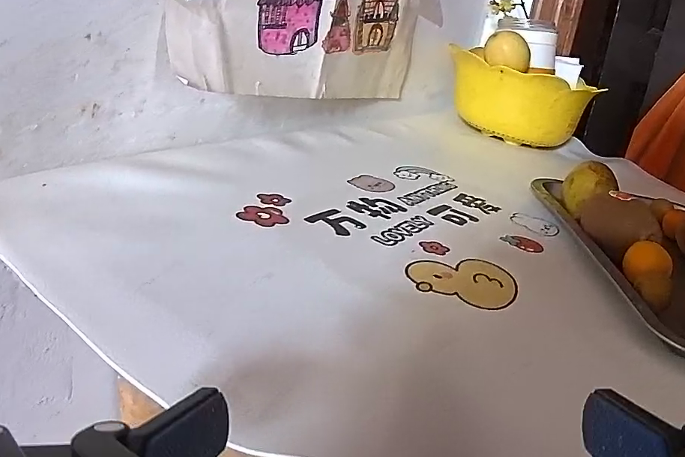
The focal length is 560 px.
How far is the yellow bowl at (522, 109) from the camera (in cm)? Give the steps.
True span ≈ 16.4 cm
Opposite edges: (455, 85), (577, 123)
Apparent span = sqrt((577 - 455)^2 + (123 - 85)^2) = 128 px
Depth = focal length * true span / apparent span = 560 * 16.4 / 128 = 71.8 cm
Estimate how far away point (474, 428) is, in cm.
19.7
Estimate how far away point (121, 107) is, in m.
0.348
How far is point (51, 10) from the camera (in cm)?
26.8
